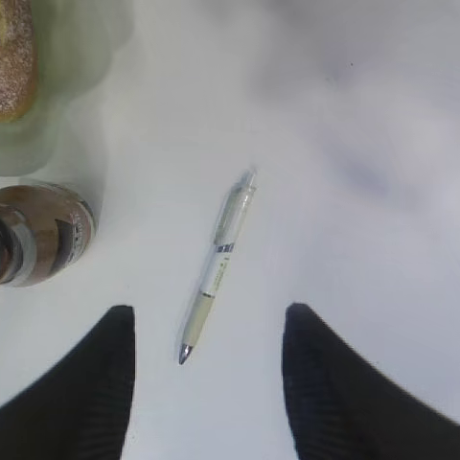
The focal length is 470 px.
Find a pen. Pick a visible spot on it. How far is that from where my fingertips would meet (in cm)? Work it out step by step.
Where the fingertips would meet: pixel (209, 338), depth ≈ 12.0 cm
Pen: pixel (218, 267), depth ≈ 33.3 cm
Forward = object depth - fingertip depth = 33.3 - 12.0 = 21.3 cm
Right of the fingertips ≈ 1.0 cm
Down from the fingertips ≈ 0.6 cm
Total distance = sqrt(forward^2 + right^2 + down^2) = sqrt(21.3^2 + 1.0^2 + 0.6^2) = 21.3 cm
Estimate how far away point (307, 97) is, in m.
0.34
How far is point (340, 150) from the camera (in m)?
0.34
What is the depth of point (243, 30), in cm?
33.6
